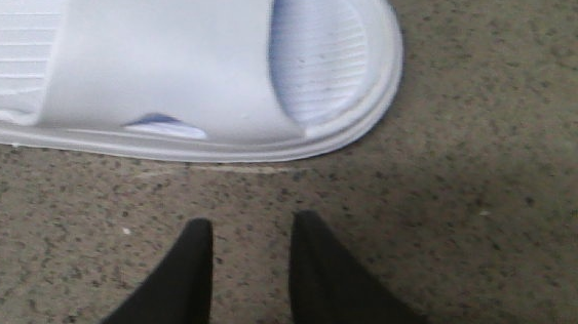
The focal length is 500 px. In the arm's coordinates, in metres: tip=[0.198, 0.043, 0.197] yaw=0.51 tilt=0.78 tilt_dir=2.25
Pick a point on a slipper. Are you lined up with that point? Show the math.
Slipper: at (129, 42)
Spot straight below the gripper: (293, 282)
Offset right in the picture ≈ -0.046 m
Offset up in the picture ≈ 0.077 m
Picture right, in the arm's axes = (cos(yaw), sin(yaw)) = (cos(0.51), sin(0.51)) = (0.873, 0.488)
Picture up, in the arm's axes = (-sin(yaw), cos(yaw)) = (-0.488, 0.873)
Move = offset right × picture right + offset up × picture up = -0.046 × (0.873, 0.488) + 0.077 × (-0.488, 0.873) = (-0.078, 0.045) m
Target = tip + move = (0.198, 0.043) + (-0.078, 0.045) = (0.120, 0.088) m
Length of the move = √((-0.078)² + 0.045²) = 0.090 m
Lined up (within 0.02 m)? 0.090 ≥ 0.02, so no
